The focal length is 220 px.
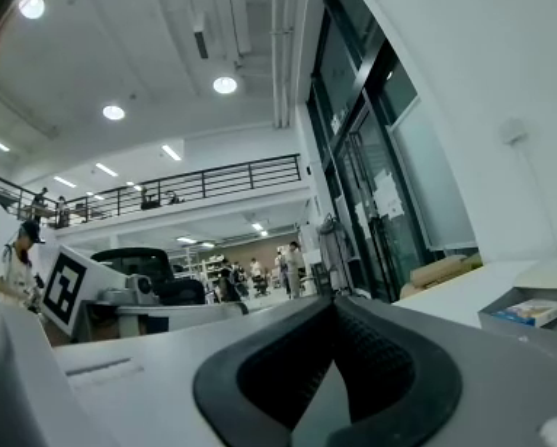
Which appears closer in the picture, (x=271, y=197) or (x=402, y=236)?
(x=402, y=236)

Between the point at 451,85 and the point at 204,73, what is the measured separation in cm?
506.9

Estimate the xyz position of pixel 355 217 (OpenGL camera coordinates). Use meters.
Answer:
(1.200, 0.074, -3.296)

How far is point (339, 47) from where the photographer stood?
100.21 inches

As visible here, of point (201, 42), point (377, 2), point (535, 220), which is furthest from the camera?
point (201, 42)

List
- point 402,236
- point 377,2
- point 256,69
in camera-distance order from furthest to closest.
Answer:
point 256,69 > point 402,236 > point 377,2

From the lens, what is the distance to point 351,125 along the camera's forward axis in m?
2.586

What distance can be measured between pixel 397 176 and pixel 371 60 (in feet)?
3.874

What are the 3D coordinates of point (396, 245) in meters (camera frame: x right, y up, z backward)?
(1.265, -0.271, -2.169)

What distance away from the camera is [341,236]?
11.462ft

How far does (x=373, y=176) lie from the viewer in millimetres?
2384

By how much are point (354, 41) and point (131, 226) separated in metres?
5.935

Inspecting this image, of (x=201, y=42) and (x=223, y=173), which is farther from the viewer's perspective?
(x=223, y=173)

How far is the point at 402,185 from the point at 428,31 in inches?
52.26

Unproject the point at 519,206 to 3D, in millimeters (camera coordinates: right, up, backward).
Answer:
(896, 30, -516)

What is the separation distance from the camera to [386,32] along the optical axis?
974 millimetres

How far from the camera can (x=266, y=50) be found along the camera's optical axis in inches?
151.21

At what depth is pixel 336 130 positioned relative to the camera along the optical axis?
296.4 cm

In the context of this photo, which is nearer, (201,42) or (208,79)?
(201,42)

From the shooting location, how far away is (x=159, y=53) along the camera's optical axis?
3.536 m

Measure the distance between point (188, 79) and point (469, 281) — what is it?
5.634m

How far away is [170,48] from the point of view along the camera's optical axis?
350.0 centimetres

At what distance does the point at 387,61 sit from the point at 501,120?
61.46 inches
